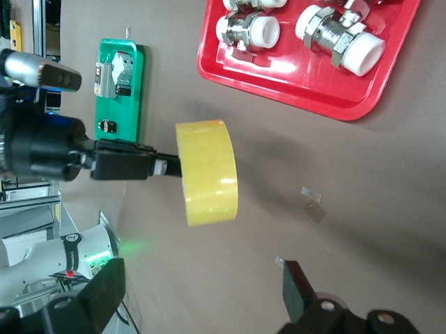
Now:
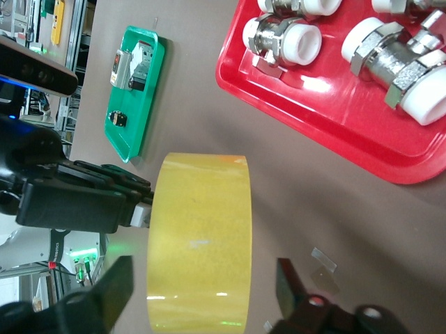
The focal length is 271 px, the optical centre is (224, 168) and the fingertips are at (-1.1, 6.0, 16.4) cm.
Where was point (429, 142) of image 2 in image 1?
[367, 88]
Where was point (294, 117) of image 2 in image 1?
[268, 90]
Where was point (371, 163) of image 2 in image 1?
[329, 110]
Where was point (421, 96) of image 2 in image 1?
[353, 55]
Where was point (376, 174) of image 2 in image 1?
[334, 117]
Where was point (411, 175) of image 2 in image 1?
[356, 112]
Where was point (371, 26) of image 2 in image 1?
[313, 11]
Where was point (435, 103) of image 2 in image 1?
[363, 58]
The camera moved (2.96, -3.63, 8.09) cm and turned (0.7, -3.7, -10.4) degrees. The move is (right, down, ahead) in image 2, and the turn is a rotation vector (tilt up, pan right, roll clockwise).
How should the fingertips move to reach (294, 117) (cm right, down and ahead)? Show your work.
Match in image 1: (268, 90)
Lens distortion: small, but the shift is too small to rely on once the turn is undone
Depth ≈ 31.1 cm
Right of the camera = (x - centre x) · depth / focal length = (294 - 224) · 31.1 / 271 = 8.0 cm
Down from the camera = (y - centre y) · depth / focal length = (117 - 168) · 31.1 / 271 = -5.9 cm
Offset = (right, down, depth) - fingertips = (8.0, -5.9, 31.1) - (-1.1, 6.0, 16.4) = (9.1, -11.9, 14.7) cm
Between the fingers? no
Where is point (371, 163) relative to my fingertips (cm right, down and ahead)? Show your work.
Match in image 1: (329, 110)
Lens distortion: small
With the camera's turn undone = (329, 110) rotated by (-0.7, 3.7, 10.4) degrees = (358, 134)
Shift in y = 134 - 163 = -29 px
Pixels from centre = 134 - 168 = -34 px
Depth = (focal length · move down - pixels from centre · move ahead) / shift = (271 · (-3.63) - (-34) · 8.09) / (-29) = (-983.73 - (-275.06)) / (-29) = -708.67 / (-29) = 24.4 cm
Right of the camera ≈ 13.4 cm
Down from the camera ≈ -0.5 cm
Offset = (right, down, depth) - fingertips = (13.4, -0.5, 24.4) - (-1.1, 6.0, 16.4) = (14.5, -6.5, 8.0) cm
Between the fingers? no
